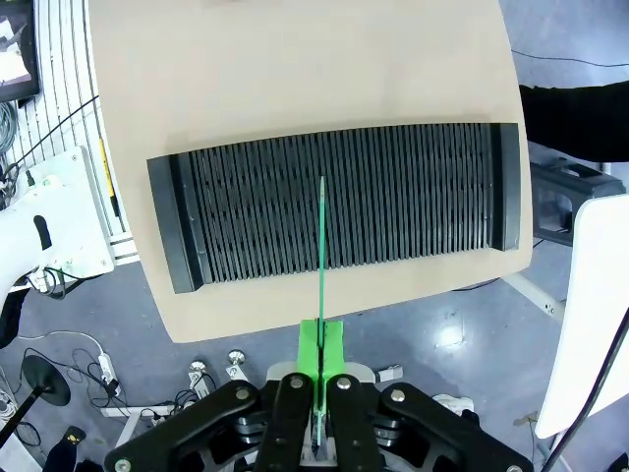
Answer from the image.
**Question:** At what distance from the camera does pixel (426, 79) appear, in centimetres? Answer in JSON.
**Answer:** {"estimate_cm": 42.1}

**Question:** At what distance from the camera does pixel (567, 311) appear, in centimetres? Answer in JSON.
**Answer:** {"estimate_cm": 56.0}

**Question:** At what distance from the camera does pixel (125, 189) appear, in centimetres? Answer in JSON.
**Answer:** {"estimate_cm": 43.8}

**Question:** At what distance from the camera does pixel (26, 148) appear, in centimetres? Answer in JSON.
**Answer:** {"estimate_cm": 52.2}

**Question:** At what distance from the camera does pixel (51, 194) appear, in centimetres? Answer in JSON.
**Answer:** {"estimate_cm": 50.3}

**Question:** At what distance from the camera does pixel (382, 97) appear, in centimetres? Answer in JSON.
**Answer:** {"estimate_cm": 42.7}

